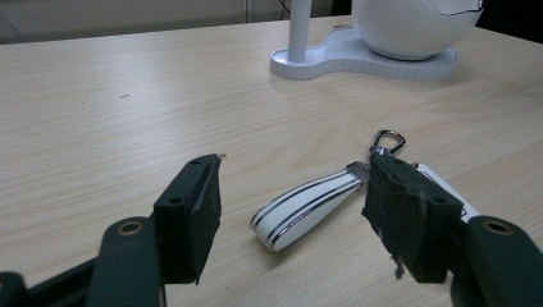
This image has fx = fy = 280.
foreground pick, the spot at pixel column 73, row 14 vs the spot at pixel column 245, row 110: The spot at pixel column 245, row 110.
depth to the spot at pixel column 270, row 118: 23.9 cm.
nearer item, the spot at pixel column 363, row 238 vs the spot at pixel column 436, row 151: The spot at pixel column 363, row 238.
the spot at pixel column 469, row 202 camera depth: 17.4 cm.
